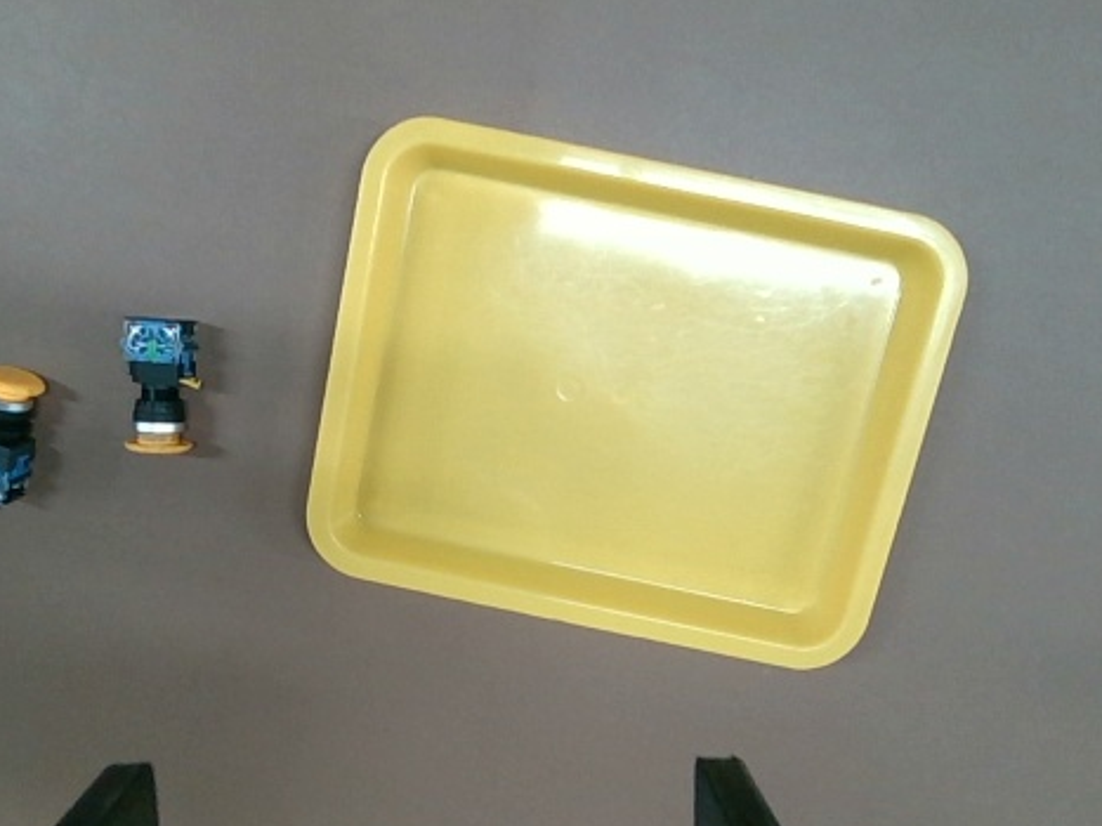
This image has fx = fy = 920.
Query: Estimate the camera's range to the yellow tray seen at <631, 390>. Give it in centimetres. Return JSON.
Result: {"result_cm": 53.5}
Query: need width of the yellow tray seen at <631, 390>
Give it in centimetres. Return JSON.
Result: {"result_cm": 33.0}
